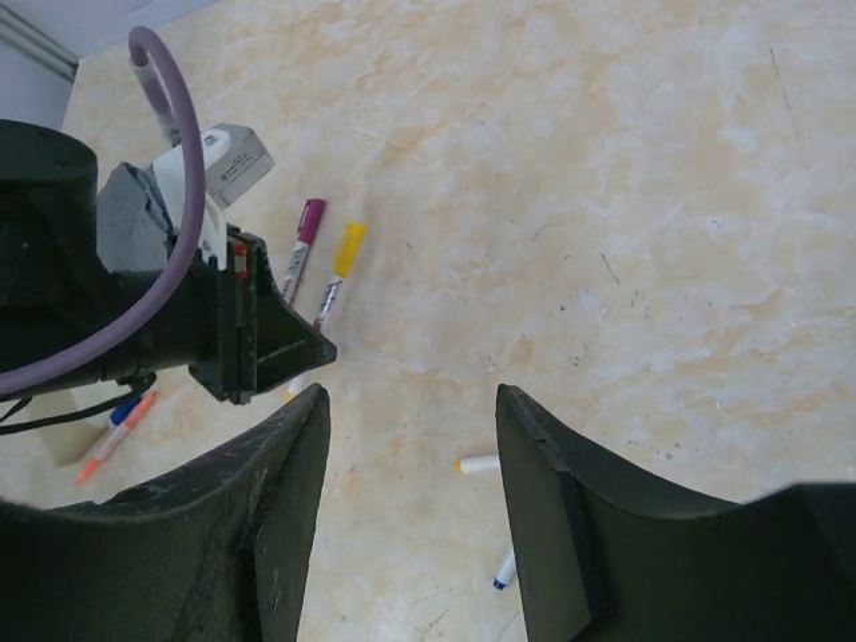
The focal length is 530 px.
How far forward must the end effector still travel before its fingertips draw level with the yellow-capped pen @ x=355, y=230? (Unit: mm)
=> Approximately 259 millimeters.
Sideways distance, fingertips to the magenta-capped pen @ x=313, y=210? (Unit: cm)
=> 9.4 centimeters left.
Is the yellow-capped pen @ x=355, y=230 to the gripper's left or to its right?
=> Left.
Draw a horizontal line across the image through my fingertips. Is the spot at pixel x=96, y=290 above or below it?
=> Above.
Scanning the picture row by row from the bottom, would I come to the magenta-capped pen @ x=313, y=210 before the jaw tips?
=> No.
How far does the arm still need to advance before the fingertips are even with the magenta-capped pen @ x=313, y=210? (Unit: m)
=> Approximately 0.287 meters.
